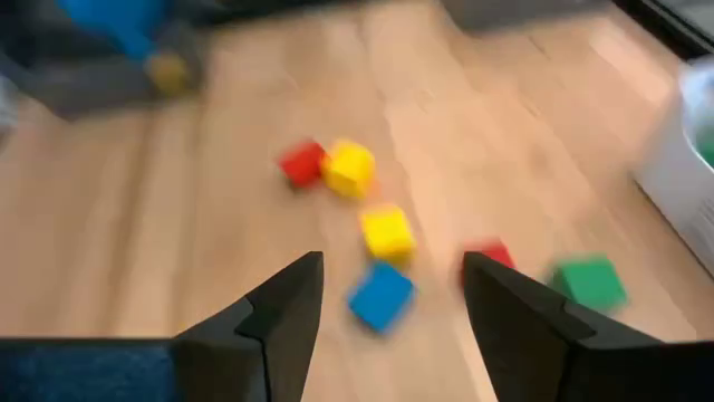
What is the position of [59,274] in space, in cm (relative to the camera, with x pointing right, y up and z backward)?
(-24.5, -5.8, -29.3)

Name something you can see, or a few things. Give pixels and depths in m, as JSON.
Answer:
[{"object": "yellow cube", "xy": [388, 232], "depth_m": 0.249}, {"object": "small blue block", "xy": [380, 296], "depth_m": 0.233}, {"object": "green block", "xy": [589, 278], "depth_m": 0.216}]

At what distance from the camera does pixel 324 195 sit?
310 millimetres

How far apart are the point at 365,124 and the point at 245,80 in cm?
16.2

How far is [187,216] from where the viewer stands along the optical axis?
31.3 cm

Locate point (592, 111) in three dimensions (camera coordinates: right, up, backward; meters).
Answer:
(0.217, 0.086, -0.331)

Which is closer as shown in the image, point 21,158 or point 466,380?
point 466,380

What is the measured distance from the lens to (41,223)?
326 millimetres

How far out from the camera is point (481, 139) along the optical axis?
1.070 feet

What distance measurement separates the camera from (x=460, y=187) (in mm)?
300

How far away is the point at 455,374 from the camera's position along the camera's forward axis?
0.726 feet

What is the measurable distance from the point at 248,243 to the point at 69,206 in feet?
0.621

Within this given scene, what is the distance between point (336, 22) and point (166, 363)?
497 mm

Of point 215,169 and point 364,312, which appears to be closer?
point 364,312

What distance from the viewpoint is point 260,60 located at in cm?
43.5

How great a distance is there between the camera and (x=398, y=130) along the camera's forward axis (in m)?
0.344

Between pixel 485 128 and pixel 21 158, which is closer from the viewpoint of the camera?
pixel 485 128

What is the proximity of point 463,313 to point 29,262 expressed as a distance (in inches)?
13.97
